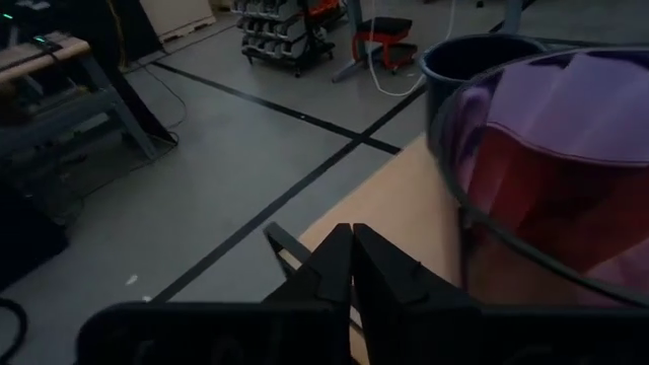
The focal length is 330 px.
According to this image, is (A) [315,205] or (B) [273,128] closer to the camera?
(A) [315,205]

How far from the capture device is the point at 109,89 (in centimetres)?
201.8

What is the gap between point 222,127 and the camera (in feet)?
8.117

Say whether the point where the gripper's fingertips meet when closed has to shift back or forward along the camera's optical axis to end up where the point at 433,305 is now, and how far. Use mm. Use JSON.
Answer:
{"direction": "back", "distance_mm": 52}

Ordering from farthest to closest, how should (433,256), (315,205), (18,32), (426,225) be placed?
1. (18,32)
2. (315,205)
3. (426,225)
4. (433,256)

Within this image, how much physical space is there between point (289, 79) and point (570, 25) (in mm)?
2374

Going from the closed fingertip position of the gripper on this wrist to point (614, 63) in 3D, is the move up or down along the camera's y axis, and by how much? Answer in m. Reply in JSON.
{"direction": "up", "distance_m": 0.083}

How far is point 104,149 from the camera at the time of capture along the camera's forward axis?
8.328 feet

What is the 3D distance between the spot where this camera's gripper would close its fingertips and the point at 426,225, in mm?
169

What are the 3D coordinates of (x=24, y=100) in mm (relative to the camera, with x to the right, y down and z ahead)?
(-1921, -542, 2069)

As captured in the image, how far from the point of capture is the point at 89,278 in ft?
5.215

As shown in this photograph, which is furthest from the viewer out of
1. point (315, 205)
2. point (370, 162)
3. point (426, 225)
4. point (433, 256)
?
point (370, 162)

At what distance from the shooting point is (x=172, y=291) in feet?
4.763

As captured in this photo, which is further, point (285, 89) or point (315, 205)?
point (285, 89)

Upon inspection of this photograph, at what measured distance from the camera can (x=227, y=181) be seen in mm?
1972

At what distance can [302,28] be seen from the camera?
2.908m

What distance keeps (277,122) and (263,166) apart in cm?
50.9

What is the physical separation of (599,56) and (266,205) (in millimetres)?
1666

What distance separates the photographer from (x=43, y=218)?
5.616 ft

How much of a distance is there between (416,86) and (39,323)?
253.9cm

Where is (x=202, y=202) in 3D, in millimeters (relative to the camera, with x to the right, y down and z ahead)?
(-710, 93, 1872)

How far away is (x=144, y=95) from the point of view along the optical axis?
10.623ft

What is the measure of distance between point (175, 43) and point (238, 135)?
117.25 inches

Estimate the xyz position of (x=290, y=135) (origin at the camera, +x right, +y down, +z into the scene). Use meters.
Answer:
(-0.245, -0.343, 2.224)

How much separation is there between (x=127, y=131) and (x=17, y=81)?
643 mm

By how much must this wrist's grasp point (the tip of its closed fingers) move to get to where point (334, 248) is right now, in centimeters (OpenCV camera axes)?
(-0.8, -0.3, -2.6)
